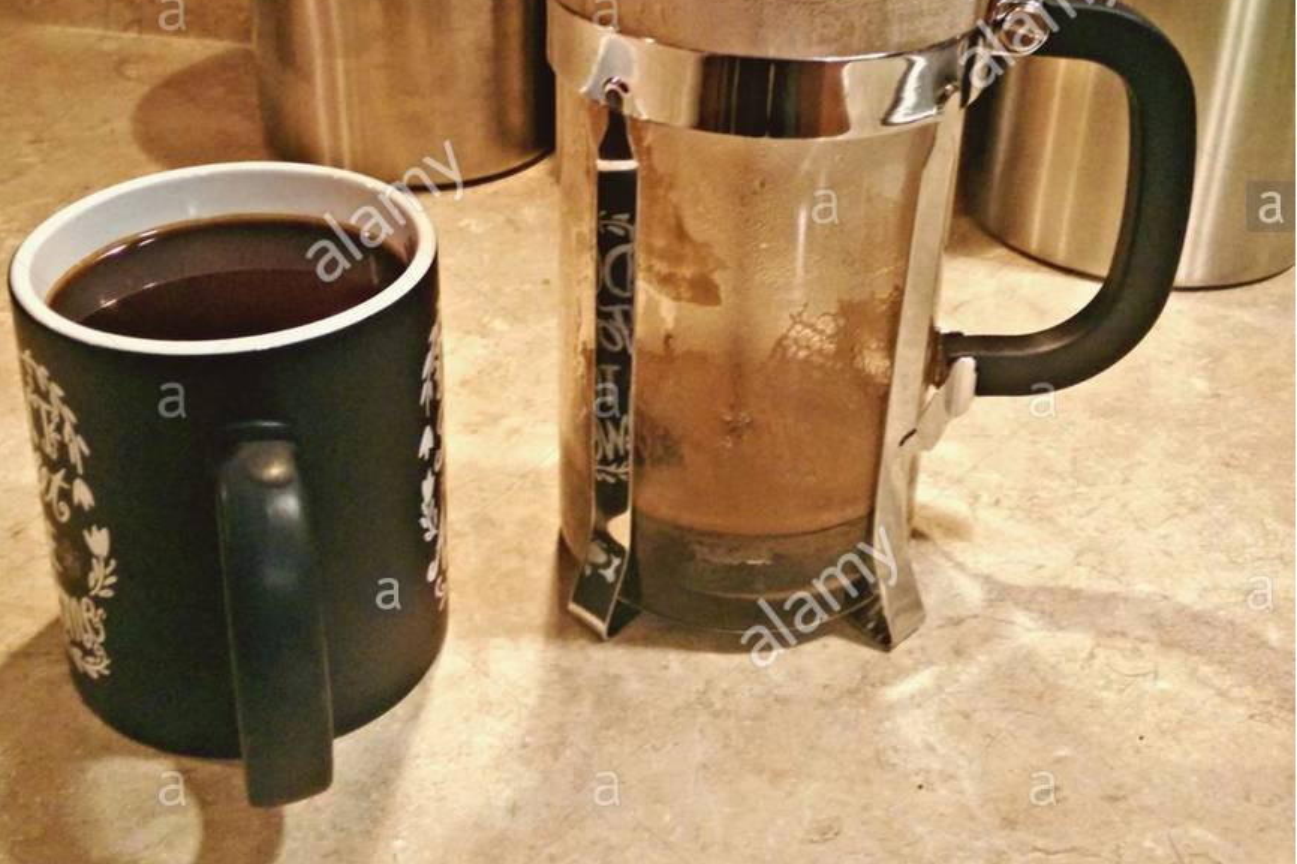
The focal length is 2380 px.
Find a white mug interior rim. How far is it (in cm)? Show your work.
Pixel: (219, 202)
Edge pixels: (11, 261), (427, 219)
Span in pixels = sqrt((427 - 11)^2 + (261 - 219)^2) = 418 px
Real span: about 9.4 cm
Distance from the camera = focal length * real span / span in pixels = 2380 * 9.4 / 418 = 53.5 cm
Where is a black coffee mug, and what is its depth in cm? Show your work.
Pixel: (243, 481)
Edge pixels: (223, 169), (267, 800)
Span in pixels = sqrt((267 - 223)^2 + (800 - 169)^2) = 633 px
Real span: about 13.2 cm
Distance from the camera = focal length * real span / span in pixels = 2380 * 13.2 / 633 = 49.6 cm
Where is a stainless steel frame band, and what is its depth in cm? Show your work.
Pixel: (755, 83)
Edge pixels: (550, 62), (959, 99)
Span in pixels = sqrt((959 - 550)^2 + (99 - 62)^2) = 411 px
Real span: about 8.7 cm
Distance from the camera = focal length * real span / span in pixels = 2380 * 8.7 / 411 = 50.4 cm
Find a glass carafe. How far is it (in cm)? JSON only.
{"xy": [785, 165], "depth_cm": 52.7}
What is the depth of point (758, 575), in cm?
56.8
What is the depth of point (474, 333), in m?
0.719
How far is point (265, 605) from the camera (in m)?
0.453
